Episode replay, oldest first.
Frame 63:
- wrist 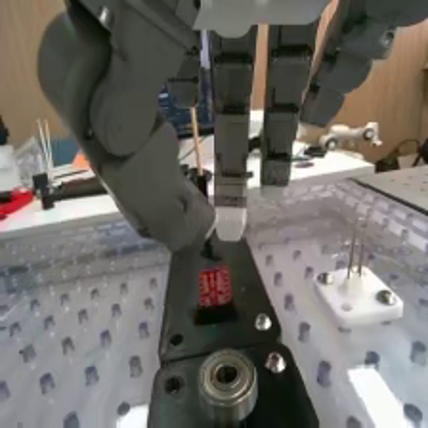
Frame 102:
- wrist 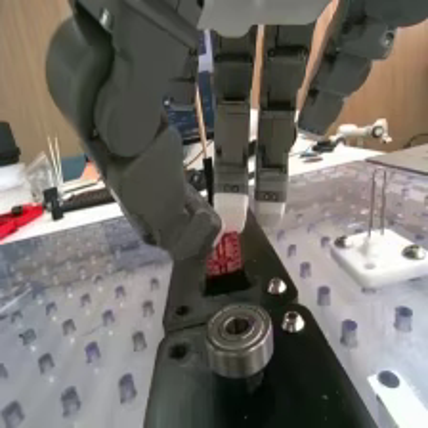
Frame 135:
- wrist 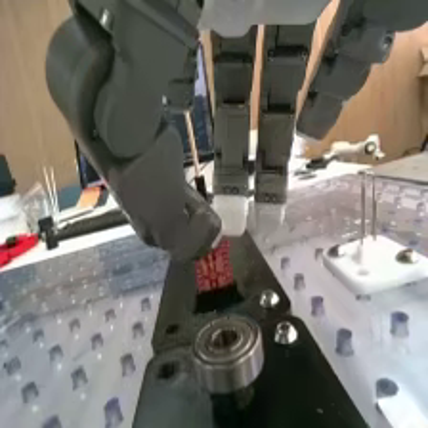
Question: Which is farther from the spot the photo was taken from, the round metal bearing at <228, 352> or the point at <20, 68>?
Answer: The point at <20, 68>.

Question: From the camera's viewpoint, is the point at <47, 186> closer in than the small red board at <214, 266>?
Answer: No.

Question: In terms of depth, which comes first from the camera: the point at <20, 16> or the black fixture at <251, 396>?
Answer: The black fixture at <251, 396>.

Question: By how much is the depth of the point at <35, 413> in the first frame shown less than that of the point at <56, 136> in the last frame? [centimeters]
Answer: 240.0 cm.

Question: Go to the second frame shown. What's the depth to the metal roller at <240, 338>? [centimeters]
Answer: 8.5 cm.

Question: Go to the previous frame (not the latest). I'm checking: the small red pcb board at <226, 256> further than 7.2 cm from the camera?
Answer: Yes.

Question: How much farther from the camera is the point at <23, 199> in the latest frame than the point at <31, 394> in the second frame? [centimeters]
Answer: 86.4 cm.

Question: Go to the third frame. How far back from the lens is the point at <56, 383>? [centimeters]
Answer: 13.0 cm.

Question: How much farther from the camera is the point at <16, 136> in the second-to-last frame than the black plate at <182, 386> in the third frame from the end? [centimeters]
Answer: 241.5 cm.

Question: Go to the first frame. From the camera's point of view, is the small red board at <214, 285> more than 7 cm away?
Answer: Yes.

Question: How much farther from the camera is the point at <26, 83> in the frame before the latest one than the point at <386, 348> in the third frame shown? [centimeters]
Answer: 235.8 cm.

